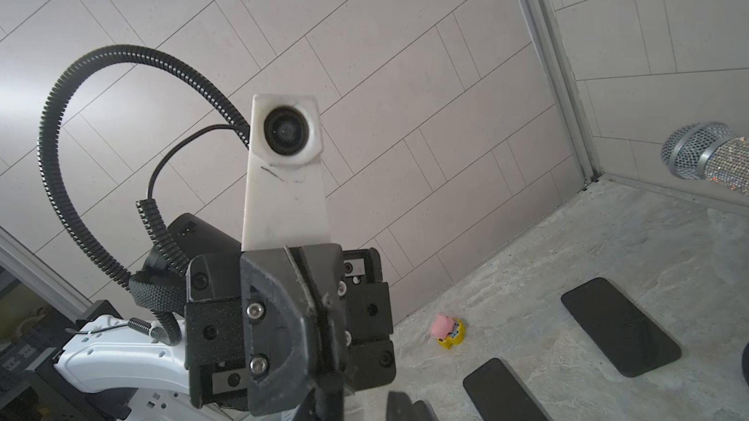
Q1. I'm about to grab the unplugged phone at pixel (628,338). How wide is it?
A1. 76 millimetres

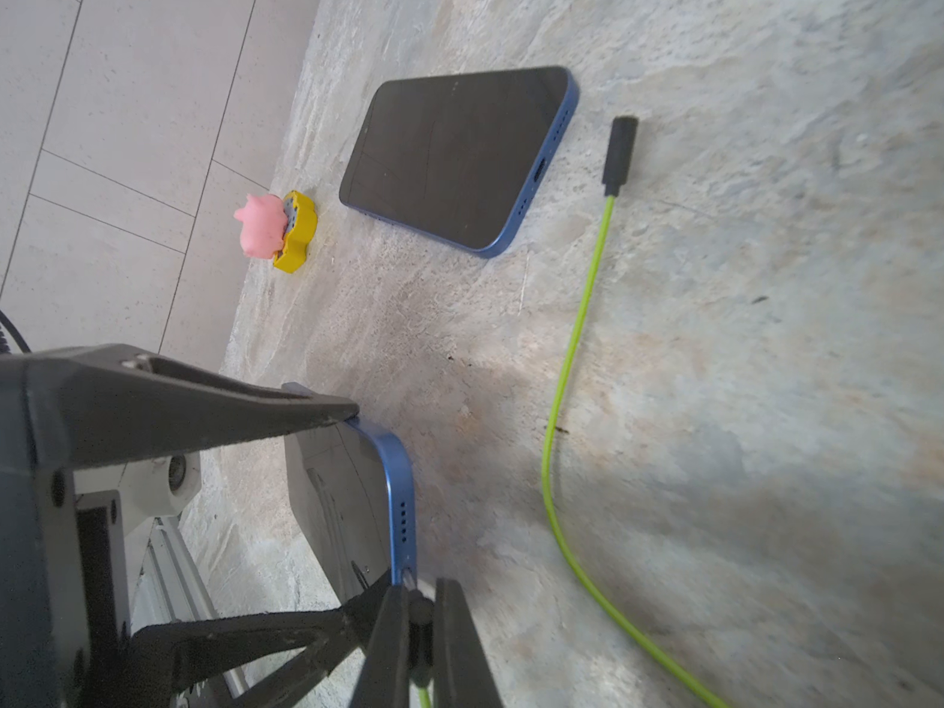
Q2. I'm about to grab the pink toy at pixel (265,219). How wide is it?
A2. 34 millimetres

